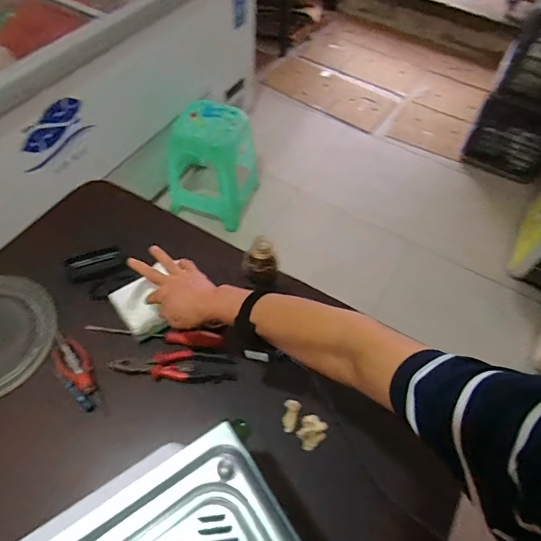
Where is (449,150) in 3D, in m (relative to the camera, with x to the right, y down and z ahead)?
(1.029, -0.691, 2.387)

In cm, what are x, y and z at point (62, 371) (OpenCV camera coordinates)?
(-35.5, 17.2, 70.9)

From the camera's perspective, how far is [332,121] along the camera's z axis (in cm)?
233.9

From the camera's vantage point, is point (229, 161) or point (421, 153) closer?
point (229, 161)

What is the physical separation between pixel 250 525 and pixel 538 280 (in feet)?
6.125

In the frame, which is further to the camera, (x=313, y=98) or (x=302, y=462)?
(x=313, y=98)

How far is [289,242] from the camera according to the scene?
6.500ft

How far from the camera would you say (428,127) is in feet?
7.975

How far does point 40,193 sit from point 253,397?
1076 mm

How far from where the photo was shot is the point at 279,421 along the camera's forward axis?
0.697 m

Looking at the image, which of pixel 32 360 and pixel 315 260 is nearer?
pixel 32 360

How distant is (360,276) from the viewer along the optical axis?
2.048 meters

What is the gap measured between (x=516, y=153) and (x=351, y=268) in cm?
114.8

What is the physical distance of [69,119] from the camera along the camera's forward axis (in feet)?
4.247

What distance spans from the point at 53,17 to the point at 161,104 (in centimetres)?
68.5

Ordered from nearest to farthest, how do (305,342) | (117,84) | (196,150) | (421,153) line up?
(305,342)
(117,84)
(196,150)
(421,153)

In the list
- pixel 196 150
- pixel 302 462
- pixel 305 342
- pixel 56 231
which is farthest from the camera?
pixel 196 150

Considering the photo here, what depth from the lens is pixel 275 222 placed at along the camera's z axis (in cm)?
195.9

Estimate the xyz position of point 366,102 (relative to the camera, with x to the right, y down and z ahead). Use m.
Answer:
(0.559, -0.985, 2.429)

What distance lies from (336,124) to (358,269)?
0.865 m

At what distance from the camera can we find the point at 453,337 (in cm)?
199.6

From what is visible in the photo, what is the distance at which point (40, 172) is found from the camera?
1.339 meters

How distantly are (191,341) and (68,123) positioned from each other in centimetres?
93.9
